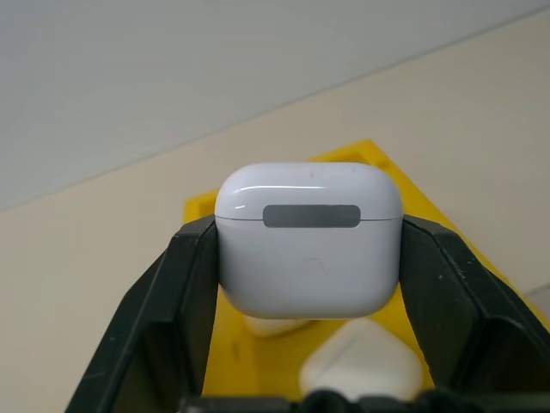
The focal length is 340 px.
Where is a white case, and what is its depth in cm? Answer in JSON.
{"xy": [310, 231], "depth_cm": 8.4}
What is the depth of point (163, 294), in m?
0.06
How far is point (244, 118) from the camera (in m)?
0.45
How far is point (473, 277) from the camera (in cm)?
6.4
